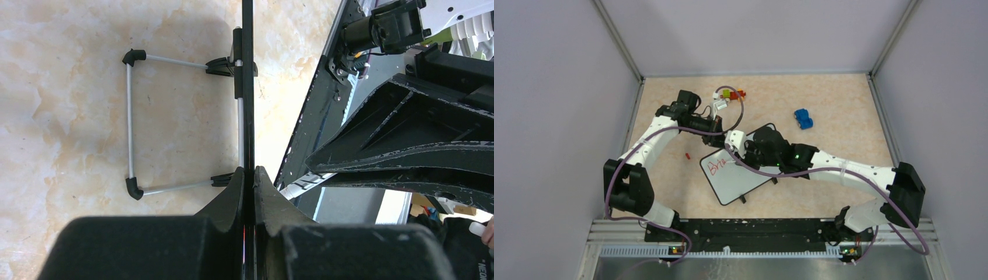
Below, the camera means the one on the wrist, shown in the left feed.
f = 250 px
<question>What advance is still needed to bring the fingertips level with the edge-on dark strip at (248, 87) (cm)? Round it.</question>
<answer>2 centimeters.</answer>
